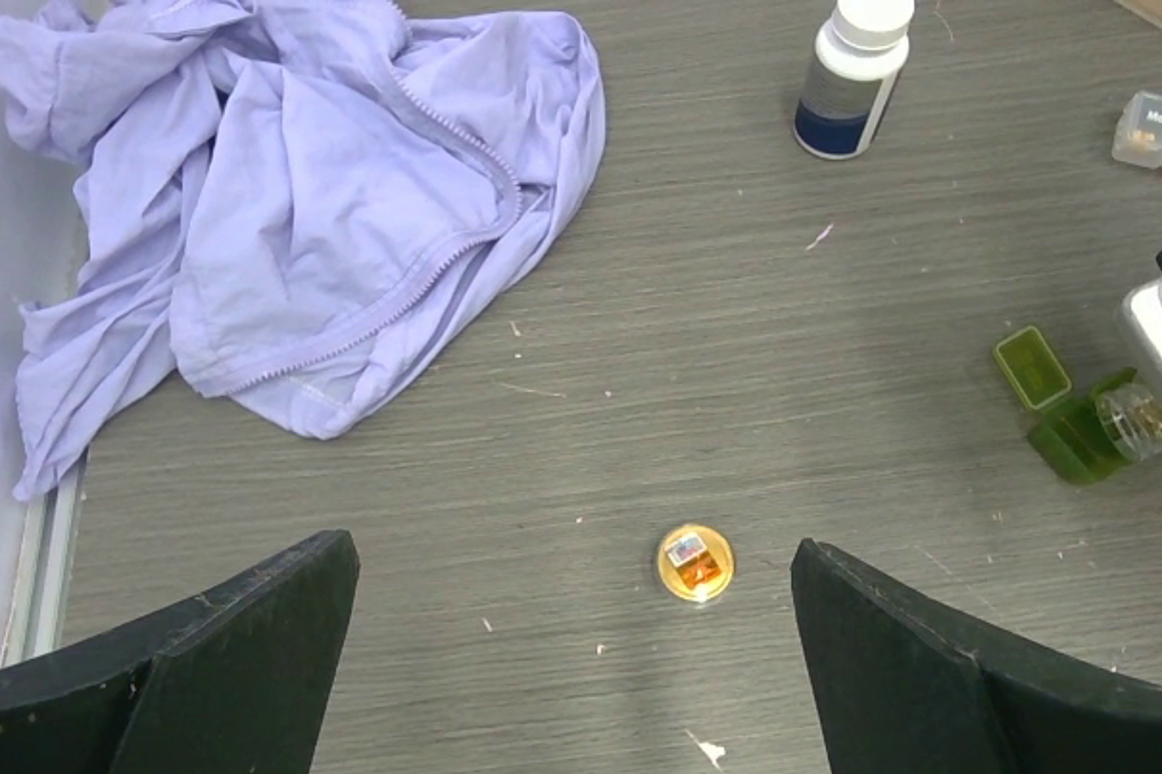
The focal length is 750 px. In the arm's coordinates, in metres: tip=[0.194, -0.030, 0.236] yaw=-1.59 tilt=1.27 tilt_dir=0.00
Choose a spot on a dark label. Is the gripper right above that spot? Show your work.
Dark label: pixel (834, 133)
Spot straight below the gripper: (601, 675)
Error right in the image ~ 0.136 m
Error up in the image ~ 0.304 m
Image right, in the arm's axes = (cos(yaw), sin(yaw)) = (cos(-1.59), sin(-1.59)) = (-0.019, -1.000)
Image up, in the arm's axes = (-sin(yaw), cos(yaw)) = (1.000, -0.019)
Move = error right * image right + error up * image up = 0.136 * (-0.019, -1.000) + 0.304 * (1.000, -0.019) = (0.301, -0.142) m
New position = tip + move = (0.194, -0.030) + (0.301, -0.142) = (0.495, -0.172) m
Distance to move = sqrt(0.301**2 + (-0.142)**2) = 0.333 m
Lined up (within 0.02 m)? 0.333 >= 0.02, so no
